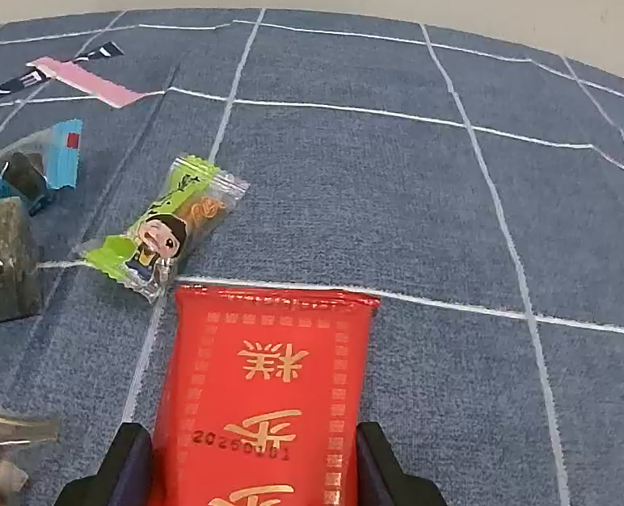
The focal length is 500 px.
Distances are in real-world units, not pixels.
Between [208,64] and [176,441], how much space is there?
9.35 inches

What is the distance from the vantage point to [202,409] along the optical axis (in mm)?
112

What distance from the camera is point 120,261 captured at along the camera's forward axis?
5.67 inches

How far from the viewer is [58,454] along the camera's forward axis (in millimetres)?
112

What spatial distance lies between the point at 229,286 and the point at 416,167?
0.348 ft

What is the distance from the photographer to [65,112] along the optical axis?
239 millimetres

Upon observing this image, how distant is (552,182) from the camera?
0.224m

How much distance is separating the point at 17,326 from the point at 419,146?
0.187 metres

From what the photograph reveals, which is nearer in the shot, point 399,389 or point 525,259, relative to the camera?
point 399,389

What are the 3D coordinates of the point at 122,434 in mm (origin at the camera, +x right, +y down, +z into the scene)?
(-41, 39, 97)

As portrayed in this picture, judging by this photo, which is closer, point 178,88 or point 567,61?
point 178,88

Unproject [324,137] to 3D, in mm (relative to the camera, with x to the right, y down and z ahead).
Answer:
(7, -54, 228)

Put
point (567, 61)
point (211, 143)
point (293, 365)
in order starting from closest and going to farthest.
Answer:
point (293, 365) → point (211, 143) → point (567, 61)

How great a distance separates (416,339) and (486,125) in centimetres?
15.6

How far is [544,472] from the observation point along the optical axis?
12.1 centimetres

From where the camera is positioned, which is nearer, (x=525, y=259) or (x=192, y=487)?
(x=192, y=487)

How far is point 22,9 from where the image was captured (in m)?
0.364

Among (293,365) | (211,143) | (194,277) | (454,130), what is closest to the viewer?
(293,365)

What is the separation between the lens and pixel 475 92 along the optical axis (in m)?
0.284

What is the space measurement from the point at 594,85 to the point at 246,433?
1.245ft

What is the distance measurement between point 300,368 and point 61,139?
0.450 feet

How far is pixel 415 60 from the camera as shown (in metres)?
0.310

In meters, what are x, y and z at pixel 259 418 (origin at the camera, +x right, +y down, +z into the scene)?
(-0.012, 0.038, 0.111)
